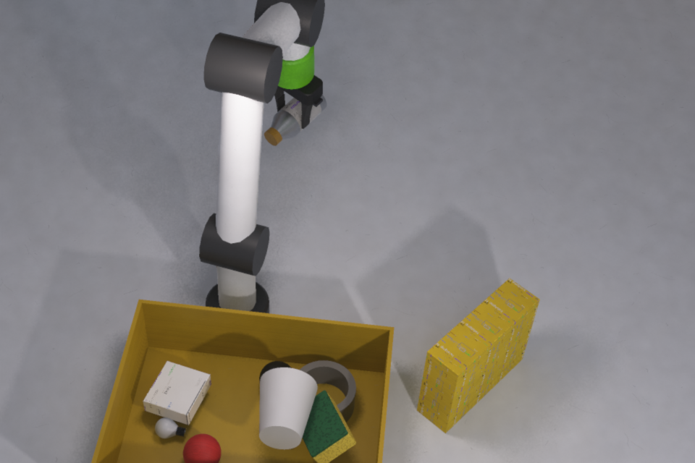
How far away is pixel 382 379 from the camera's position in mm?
1759

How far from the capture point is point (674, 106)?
2.243 meters

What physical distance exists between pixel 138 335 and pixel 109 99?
0.660m

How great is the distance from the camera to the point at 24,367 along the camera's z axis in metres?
1.745

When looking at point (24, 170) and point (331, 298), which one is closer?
point (331, 298)

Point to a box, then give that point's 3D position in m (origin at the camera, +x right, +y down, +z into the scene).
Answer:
[476, 354], at (0.190, 0.182, 1.604)

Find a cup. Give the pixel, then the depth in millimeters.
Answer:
(284,406), 1552 millimeters

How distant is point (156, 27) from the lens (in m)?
2.332

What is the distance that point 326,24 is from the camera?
2367mm

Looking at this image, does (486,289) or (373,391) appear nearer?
(373,391)

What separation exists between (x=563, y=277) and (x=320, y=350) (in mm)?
476

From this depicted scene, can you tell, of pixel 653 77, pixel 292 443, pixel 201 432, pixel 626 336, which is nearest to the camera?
pixel 292 443

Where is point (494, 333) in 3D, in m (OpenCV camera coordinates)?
(0.220, 0.153, 1.631)

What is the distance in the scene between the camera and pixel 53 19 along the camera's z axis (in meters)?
2.333

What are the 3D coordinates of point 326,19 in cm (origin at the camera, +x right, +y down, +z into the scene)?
(-4.5, -46.4, 238.1)

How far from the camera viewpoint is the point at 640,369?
5.906ft

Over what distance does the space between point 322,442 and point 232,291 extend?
31.0cm

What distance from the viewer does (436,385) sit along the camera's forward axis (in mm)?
1640

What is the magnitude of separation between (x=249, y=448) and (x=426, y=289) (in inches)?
17.02
